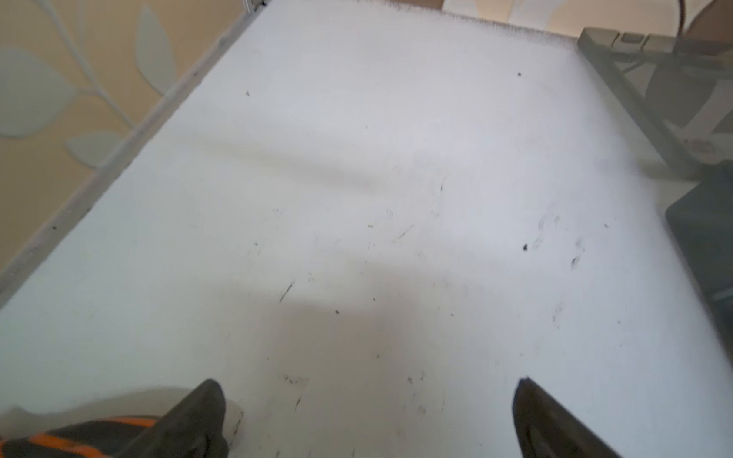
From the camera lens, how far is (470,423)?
0.142 m

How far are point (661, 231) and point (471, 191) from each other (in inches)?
5.26

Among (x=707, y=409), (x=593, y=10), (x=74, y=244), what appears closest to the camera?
(x=707, y=409)

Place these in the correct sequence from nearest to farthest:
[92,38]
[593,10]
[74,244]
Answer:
[74,244]
[92,38]
[593,10]

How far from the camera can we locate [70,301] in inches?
6.45

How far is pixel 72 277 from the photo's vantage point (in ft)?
0.560

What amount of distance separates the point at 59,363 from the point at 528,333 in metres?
0.249

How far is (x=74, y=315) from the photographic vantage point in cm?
16.0

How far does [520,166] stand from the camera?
0.227m

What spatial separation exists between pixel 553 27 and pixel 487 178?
261 mm

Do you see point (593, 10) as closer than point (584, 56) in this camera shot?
No

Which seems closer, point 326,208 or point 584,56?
point 326,208

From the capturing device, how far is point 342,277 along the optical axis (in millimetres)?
177

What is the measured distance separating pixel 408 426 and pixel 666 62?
41.5 centimetres

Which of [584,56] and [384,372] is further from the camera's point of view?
[584,56]

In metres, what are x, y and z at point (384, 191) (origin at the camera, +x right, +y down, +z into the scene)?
(0.014, -0.025, 0.210)

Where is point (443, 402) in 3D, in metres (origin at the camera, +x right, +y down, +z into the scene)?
(0.039, 0.082, 0.146)

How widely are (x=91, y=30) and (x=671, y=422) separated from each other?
454 millimetres

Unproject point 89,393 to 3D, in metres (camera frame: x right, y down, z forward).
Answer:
(-0.135, 0.075, 0.143)

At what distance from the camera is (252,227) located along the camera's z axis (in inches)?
7.54

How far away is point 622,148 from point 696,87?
0.134 m

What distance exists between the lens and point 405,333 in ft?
0.532

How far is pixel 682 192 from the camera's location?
219 millimetres
